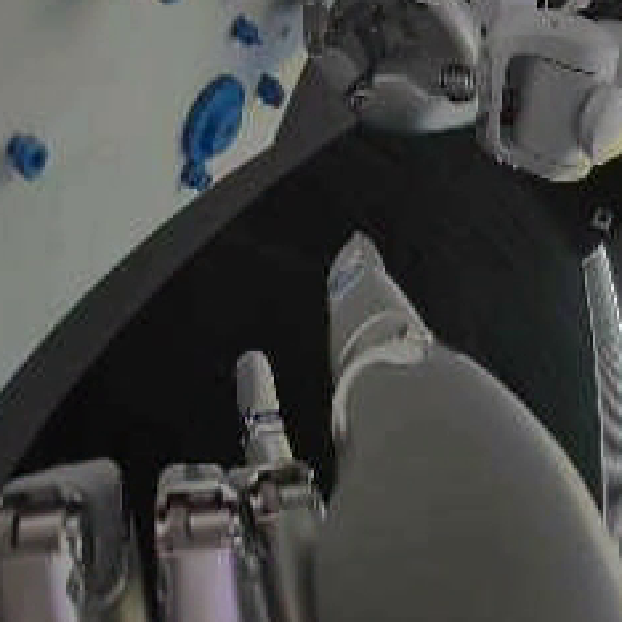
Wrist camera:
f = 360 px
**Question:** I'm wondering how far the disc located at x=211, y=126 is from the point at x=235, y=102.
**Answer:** ~2.5 centimeters.

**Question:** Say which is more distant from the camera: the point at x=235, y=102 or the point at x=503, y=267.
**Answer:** The point at x=503, y=267.

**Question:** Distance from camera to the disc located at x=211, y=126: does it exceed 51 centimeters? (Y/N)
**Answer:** N.

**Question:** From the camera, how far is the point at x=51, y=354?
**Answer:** ~26.0 centimeters.

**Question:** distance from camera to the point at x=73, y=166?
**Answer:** ~18.1 centimeters.

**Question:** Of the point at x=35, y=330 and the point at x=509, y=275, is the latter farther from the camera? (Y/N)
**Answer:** Y.

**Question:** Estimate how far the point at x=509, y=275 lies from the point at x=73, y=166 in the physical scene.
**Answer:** ~166.1 centimeters.

